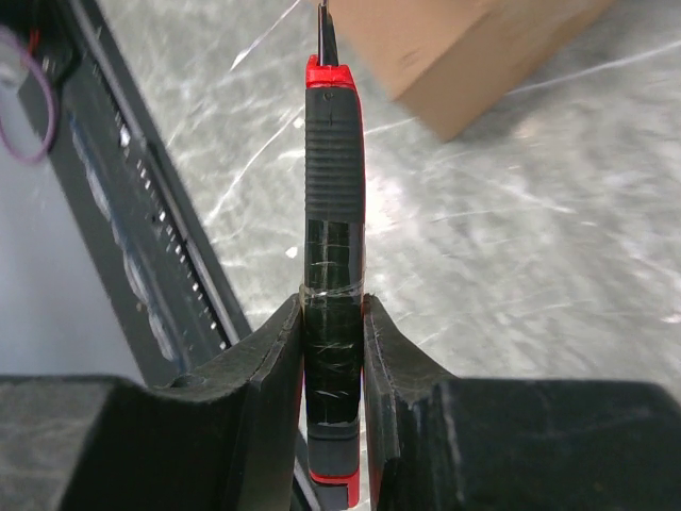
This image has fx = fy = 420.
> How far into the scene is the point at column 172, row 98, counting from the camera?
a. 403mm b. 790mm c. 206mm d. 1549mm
a. 403mm
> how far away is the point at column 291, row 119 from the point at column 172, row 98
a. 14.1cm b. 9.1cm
a. 14.1cm
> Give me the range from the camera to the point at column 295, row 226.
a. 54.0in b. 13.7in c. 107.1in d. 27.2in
b. 13.7in
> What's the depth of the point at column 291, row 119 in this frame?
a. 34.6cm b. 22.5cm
a. 34.6cm
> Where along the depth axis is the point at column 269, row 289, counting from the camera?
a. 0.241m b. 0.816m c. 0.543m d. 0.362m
d. 0.362m
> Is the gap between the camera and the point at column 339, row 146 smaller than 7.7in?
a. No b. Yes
b. Yes
